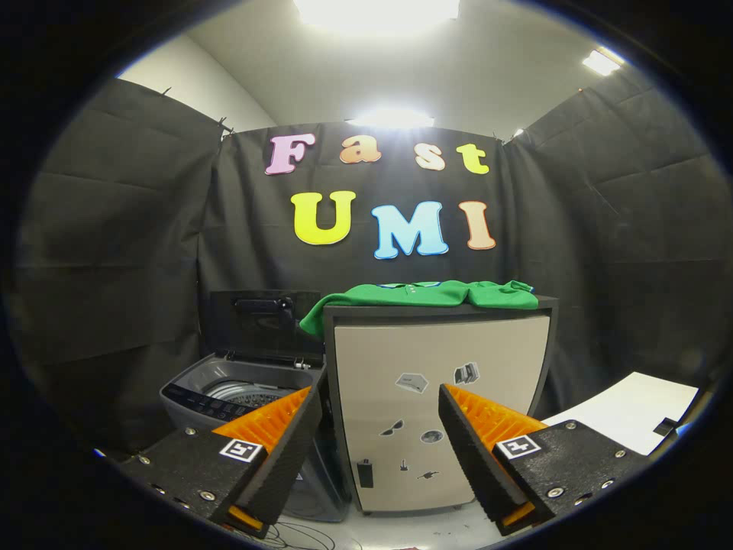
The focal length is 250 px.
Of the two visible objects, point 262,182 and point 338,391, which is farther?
point 262,182

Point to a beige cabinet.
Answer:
[437, 382]

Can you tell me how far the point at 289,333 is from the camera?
2.141ft

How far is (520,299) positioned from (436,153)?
127.1 cm

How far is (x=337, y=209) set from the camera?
4.051 feet

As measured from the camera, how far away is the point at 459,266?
1157mm

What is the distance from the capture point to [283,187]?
121.1 cm

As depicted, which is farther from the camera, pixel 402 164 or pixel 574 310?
pixel 402 164

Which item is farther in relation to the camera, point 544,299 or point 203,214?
point 203,214

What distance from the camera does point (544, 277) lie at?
3.123ft

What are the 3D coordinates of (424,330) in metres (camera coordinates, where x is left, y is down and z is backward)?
(-0.084, 0.093, -0.350)

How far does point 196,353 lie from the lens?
0.918m

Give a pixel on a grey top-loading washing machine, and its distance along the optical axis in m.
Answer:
(235, 389), 0.577 m

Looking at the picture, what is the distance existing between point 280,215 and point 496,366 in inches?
46.87

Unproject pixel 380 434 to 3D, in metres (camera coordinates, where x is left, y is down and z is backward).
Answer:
(-0.020, 0.323, -0.358)

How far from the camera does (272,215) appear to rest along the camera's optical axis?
46.57 inches

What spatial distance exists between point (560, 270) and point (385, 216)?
89.9cm

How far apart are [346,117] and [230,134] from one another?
185.9 centimetres

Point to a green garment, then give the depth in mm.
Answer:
[422, 294], 403 mm

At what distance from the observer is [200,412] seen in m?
0.356
